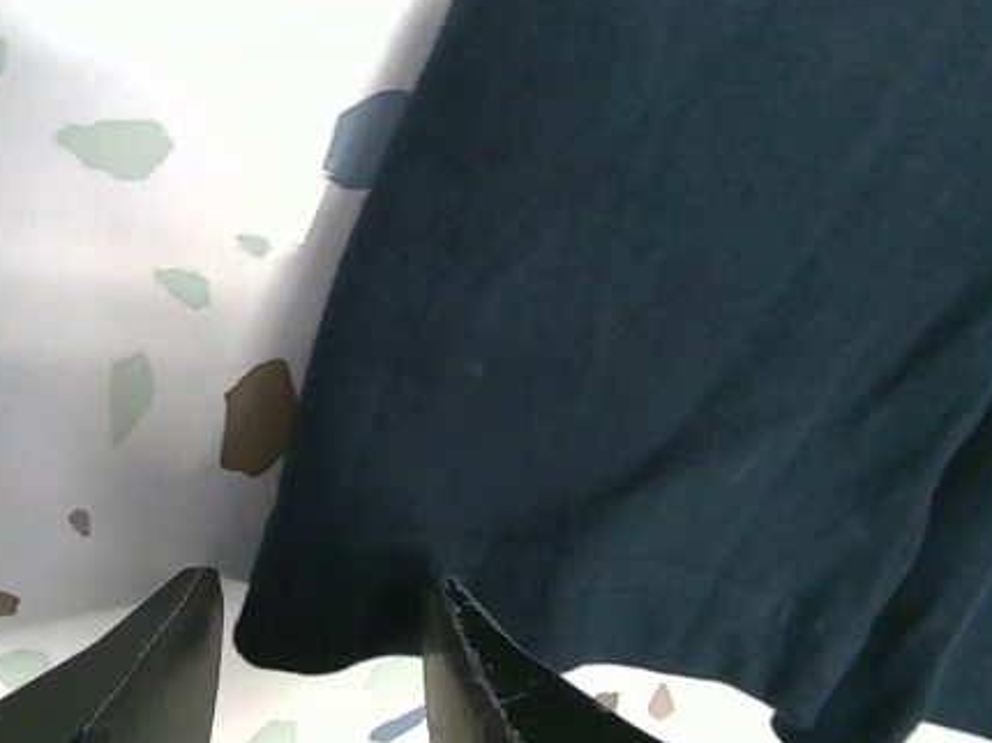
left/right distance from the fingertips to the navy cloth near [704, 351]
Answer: That's 66 millimetres right.
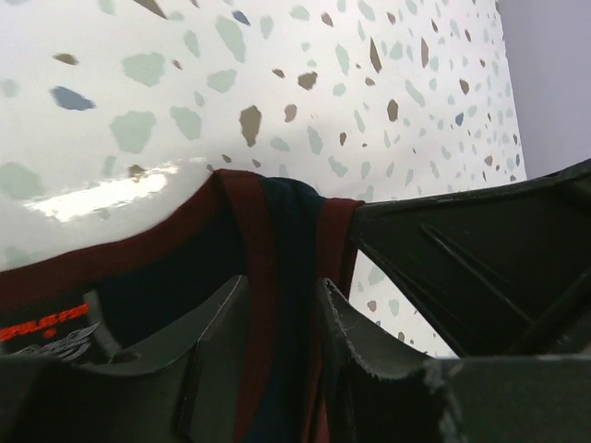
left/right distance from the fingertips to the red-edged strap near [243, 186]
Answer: That's 22 millimetres left.
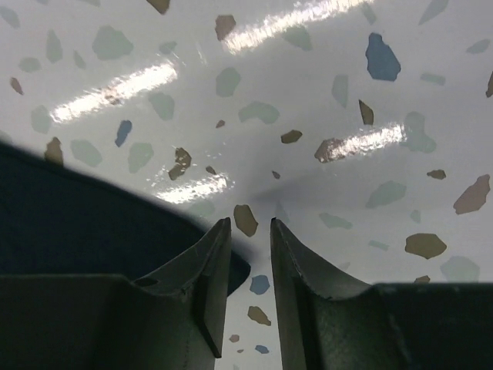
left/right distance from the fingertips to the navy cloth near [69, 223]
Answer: That's 109 millimetres left.
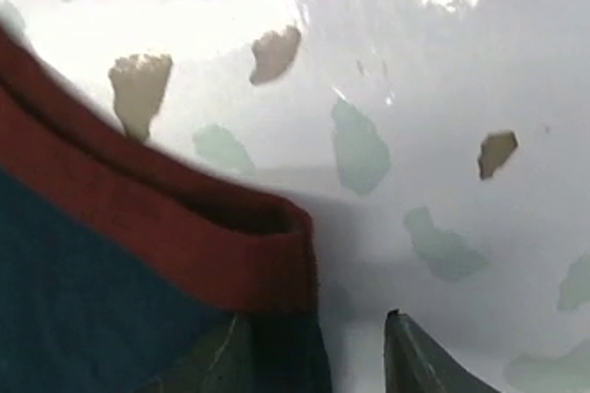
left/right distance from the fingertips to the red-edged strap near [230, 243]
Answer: That's 19 millimetres left.
